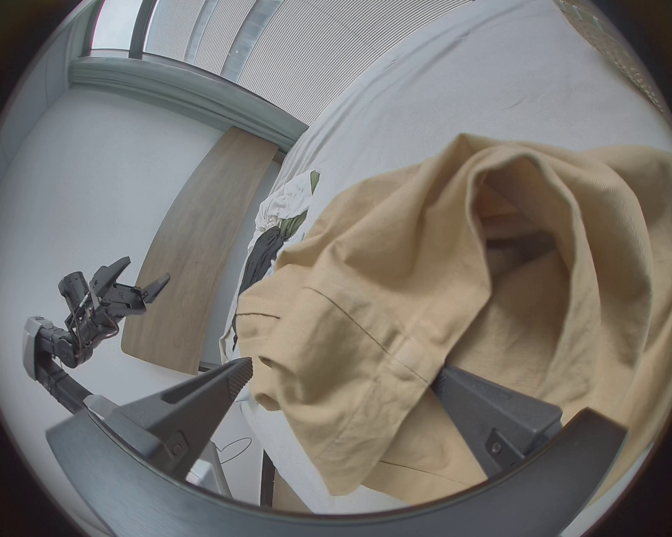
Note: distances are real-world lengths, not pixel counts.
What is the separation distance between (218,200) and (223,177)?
0.167 m

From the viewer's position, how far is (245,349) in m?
0.137

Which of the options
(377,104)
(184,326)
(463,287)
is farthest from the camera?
(184,326)

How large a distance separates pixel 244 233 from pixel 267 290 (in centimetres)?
92.4

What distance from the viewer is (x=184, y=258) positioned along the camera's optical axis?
0.713 meters

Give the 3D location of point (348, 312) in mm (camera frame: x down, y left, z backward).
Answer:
(18, -5, -73)

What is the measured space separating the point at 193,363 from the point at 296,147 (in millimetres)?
1248

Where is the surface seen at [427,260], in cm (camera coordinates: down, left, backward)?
(-0.4, -4.0, -7.3)

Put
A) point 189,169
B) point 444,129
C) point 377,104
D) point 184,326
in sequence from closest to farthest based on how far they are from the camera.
point 444,129, point 377,104, point 184,326, point 189,169

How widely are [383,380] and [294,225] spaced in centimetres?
41.0

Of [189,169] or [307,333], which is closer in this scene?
[307,333]

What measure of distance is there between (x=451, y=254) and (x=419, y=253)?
0.53 inches

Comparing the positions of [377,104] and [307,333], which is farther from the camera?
[377,104]

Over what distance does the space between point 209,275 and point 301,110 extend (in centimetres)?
117.6

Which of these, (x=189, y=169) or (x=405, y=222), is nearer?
(x=405, y=222)

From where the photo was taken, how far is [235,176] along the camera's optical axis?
0.939 meters

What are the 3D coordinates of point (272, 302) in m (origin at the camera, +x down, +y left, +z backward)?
(0.027, 0.051, -0.142)

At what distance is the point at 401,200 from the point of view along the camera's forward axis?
0.068 meters

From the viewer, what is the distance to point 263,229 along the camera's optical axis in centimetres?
54.8

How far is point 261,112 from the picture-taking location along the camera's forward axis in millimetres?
884

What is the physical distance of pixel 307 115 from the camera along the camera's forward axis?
39.05 inches

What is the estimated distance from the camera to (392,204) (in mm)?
71

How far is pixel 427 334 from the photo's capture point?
0.072 meters
